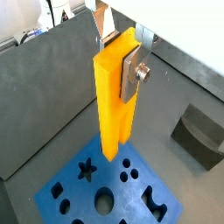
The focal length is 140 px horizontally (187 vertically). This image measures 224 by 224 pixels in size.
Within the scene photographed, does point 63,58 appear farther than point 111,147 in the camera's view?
Yes

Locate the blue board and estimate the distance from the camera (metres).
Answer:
[70,179], 0.311 metres

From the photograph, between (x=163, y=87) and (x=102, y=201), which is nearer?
(x=102, y=201)

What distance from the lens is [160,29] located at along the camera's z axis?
74 millimetres

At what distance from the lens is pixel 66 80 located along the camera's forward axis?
423 millimetres

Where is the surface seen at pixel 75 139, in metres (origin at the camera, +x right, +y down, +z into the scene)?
(-0.102, 0.060, 0.415)

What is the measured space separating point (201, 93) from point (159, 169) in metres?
0.307

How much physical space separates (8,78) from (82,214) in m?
0.299

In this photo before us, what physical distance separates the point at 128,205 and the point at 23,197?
0.259m

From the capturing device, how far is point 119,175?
12.51 inches

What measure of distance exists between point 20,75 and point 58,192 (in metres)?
0.241

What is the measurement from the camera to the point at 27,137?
36.9 centimetres

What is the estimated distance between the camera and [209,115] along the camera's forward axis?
1.535 ft

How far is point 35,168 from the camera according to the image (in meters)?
0.372

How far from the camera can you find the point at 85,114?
460mm

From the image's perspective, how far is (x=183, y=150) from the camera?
404 mm

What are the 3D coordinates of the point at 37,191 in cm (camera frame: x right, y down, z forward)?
(-18.3, 14.9, 34.5)
